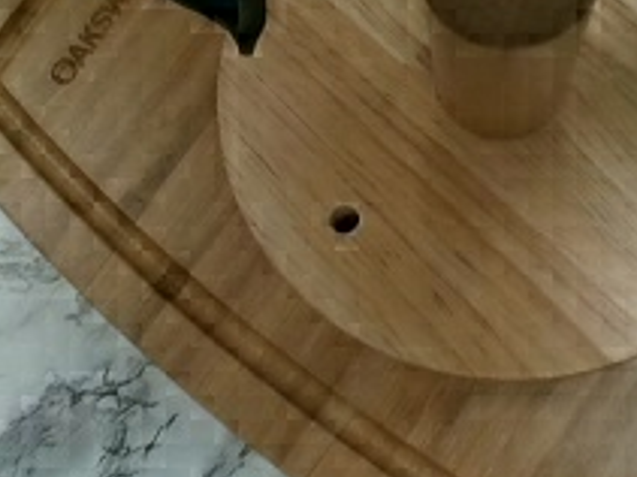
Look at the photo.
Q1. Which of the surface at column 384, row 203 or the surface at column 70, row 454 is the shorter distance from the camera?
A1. The surface at column 384, row 203.

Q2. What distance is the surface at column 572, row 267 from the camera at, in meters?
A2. 0.215 m.

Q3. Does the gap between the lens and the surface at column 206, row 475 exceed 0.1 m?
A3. Yes.

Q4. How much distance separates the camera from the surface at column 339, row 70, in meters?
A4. 0.232 m.

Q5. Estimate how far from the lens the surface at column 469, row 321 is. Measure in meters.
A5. 0.218 m.

